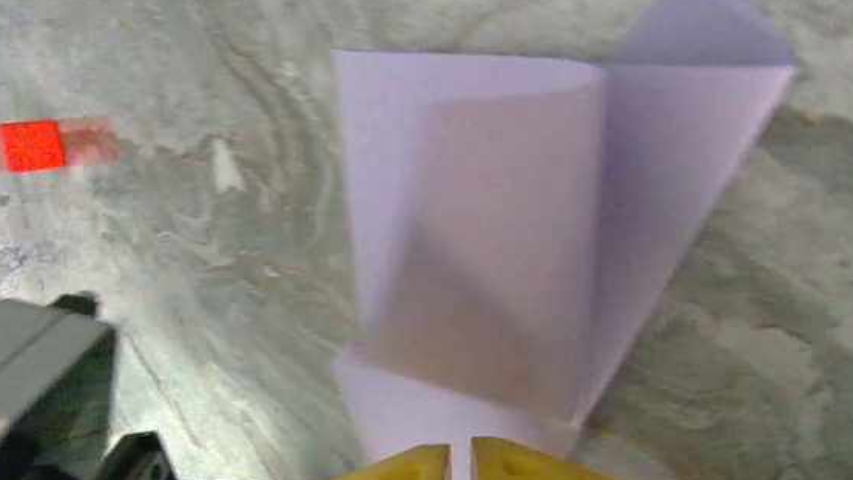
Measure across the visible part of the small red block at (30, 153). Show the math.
True span ~ 2.9 cm
Edges: (27, 123), (32, 171)
Span in pixels = sqrt((32 - 27)**2 + (171 - 123)**2) = 48 px
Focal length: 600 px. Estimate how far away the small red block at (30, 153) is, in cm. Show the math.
Depth = focal length * true span / span in pixels = 600 * 2.9 / 48 = 36.2 cm
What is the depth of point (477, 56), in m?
0.101
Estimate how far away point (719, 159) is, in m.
0.075
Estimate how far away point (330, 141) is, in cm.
14.1
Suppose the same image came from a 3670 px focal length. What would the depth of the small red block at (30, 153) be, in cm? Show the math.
Depth = focal length * true span / span in pixels = 3670 * 2.9 / 48 = 221.7 cm
